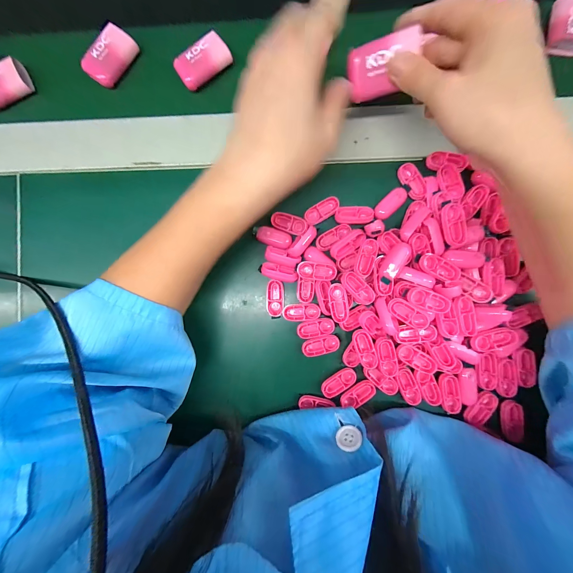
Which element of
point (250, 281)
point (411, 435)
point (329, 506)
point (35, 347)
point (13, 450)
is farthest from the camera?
point (250, 281)

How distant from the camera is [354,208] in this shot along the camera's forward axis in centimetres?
23.8

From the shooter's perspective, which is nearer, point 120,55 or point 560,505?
point 560,505

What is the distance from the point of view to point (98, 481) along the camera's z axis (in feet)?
0.396

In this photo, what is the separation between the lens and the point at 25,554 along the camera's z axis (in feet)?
0.362

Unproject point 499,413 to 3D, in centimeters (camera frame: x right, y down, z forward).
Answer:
(19.1, 11.4, 23.5)

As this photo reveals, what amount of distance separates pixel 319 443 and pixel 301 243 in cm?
16.6

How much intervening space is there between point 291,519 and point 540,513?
14.3 centimetres

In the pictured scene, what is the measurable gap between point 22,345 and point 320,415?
0.221 metres

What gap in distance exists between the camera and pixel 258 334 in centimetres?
32.3

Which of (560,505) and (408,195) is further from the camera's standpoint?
(408,195)

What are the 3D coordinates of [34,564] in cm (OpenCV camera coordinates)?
(-10.6, 11.7, 11.0)

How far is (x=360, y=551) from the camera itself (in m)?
0.144

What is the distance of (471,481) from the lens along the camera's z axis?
17.9cm

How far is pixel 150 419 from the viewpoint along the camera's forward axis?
17.4 cm

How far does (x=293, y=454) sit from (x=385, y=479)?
0.067m

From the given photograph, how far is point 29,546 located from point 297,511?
0.407ft

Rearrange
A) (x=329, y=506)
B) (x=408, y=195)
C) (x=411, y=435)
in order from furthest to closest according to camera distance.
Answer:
(x=408, y=195) > (x=411, y=435) > (x=329, y=506)

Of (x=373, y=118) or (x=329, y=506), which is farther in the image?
(x=373, y=118)

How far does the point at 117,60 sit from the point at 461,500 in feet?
1.520

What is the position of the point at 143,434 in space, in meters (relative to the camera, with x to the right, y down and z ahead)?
(-0.093, 0.096, 0.169)

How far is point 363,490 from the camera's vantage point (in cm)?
15.9

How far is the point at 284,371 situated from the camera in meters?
0.322
